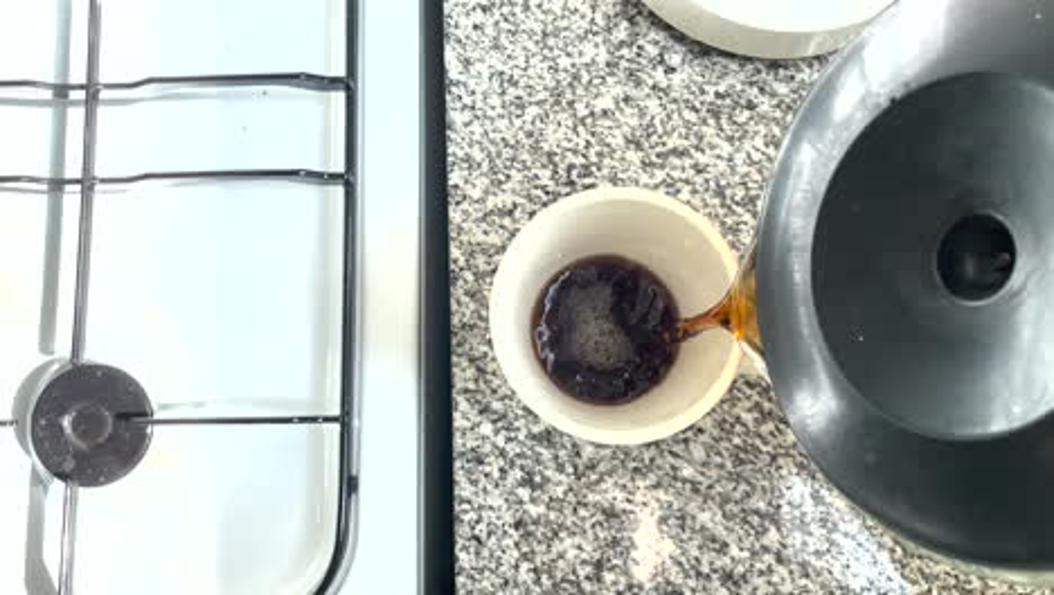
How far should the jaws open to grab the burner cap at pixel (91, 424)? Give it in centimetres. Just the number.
4.7
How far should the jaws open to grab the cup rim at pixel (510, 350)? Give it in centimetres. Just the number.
9.0
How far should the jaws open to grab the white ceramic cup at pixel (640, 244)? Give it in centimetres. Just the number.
9.1
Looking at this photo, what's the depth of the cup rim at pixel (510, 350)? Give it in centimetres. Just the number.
66.8
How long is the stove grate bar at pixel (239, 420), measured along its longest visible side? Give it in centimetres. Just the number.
8.2
